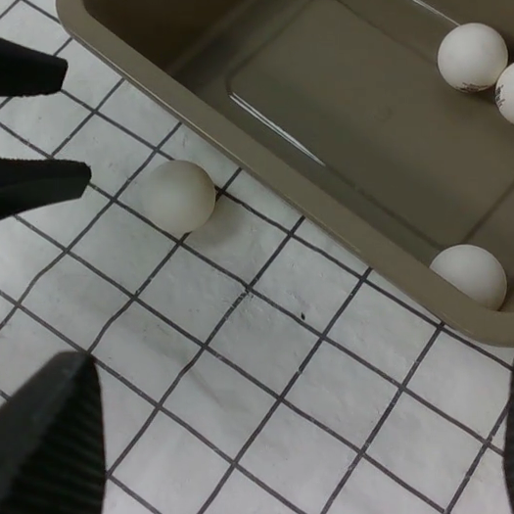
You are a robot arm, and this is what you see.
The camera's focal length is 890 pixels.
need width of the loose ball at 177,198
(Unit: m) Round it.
0.04 m
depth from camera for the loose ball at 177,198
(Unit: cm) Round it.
47 cm
